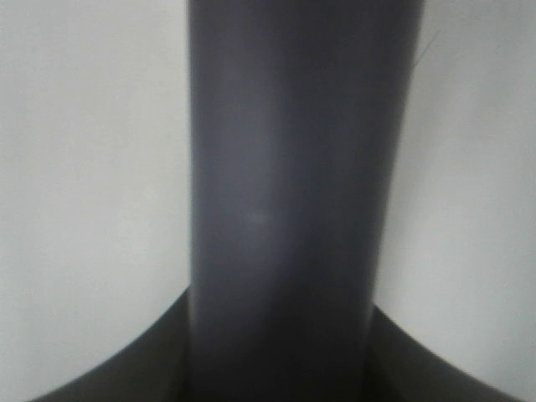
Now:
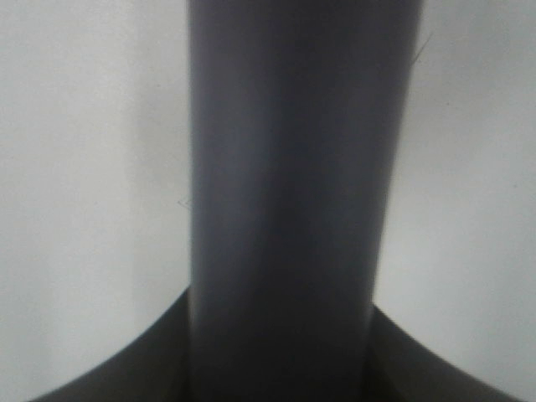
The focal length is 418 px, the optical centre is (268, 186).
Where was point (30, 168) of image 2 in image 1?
[180, 71]
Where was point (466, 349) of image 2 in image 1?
[490, 266]
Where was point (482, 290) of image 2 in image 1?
[507, 209]
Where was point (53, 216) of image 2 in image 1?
[188, 111]
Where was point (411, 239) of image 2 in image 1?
[453, 158]
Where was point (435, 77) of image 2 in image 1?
[482, 25]
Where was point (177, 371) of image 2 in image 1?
on the gripper
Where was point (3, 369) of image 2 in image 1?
[119, 241]
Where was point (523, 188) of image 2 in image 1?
out of view
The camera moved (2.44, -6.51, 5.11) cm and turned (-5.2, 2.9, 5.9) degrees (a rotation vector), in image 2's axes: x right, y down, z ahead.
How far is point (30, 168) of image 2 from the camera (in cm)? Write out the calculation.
In image 1: (180, 71)
Lens distortion: small
With the camera's turn undone = (180, 71) rotated by (5.2, -2.9, -5.9) degrees = (141, 39)
Parallax in y = 39 - 168 = -129 px
Pixels from centre = 39 - 186 = -147 px
Depth = (focal length * move down - pixels from centre * move ahead) / parallax = (418 * (-6.51) - (-147) * 5.11) / (-129) = (-2721.18 - (-751.17)) / (-129) = -1970.01 / (-129) = 15.3 cm
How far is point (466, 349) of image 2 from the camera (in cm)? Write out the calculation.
In image 1: (490, 266)
Lens distortion: small
With the camera's turn undone = (490, 266) rotated by (5.2, -2.9, -5.9) degrees = (466, 205)
Parallax in y = 205 - 349 = -144 px
Pixels from centre = 205 - 186 = 19 px
Depth = (focal length * move down - pixels from centre * move ahead) / parallax = (418 * (-6.51) - 19 * 5.11) / (-144) = (-2721.18 - 97.09) / (-144) = -2818.27 / (-144) = 19.6 cm
